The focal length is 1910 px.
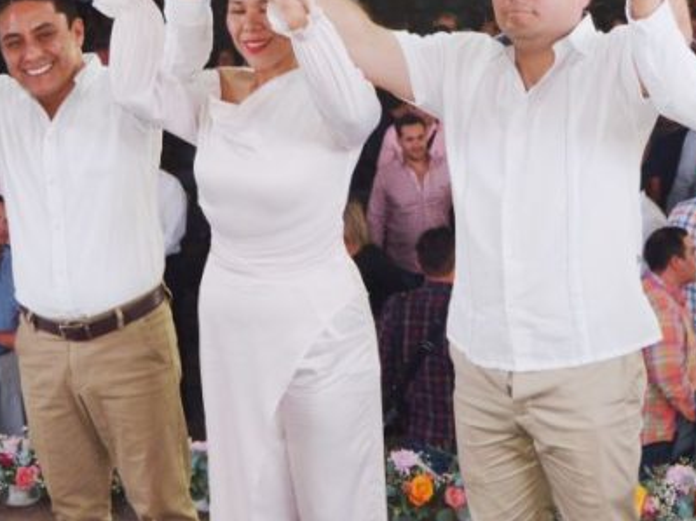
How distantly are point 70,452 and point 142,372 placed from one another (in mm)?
245

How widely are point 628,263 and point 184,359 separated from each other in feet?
4.32

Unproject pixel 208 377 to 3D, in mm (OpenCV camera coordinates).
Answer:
(-276, 231, 3780)

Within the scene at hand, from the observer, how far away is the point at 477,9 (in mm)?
4289

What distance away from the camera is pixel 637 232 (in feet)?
11.3

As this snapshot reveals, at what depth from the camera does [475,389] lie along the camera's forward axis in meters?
3.49

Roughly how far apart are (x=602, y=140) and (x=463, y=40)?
0.33m

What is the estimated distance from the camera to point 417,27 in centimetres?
427

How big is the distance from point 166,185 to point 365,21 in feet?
2.49

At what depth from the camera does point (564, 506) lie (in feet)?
11.4

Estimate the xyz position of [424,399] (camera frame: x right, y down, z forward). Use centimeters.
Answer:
(19, 34, 473)

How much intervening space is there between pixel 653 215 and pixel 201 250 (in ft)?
3.70

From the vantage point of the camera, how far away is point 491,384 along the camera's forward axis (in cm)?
346

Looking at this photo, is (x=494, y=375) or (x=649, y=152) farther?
(x=649, y=152)

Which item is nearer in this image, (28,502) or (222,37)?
(222,37)

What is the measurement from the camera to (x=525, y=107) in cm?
336

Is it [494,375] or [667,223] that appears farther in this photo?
[667,223]

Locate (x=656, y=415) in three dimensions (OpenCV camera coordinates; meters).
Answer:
(0.71, 0.36, 4.46)

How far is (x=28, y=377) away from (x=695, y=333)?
1.50 metres

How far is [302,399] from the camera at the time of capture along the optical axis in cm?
368

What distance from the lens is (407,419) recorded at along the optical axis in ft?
15.6
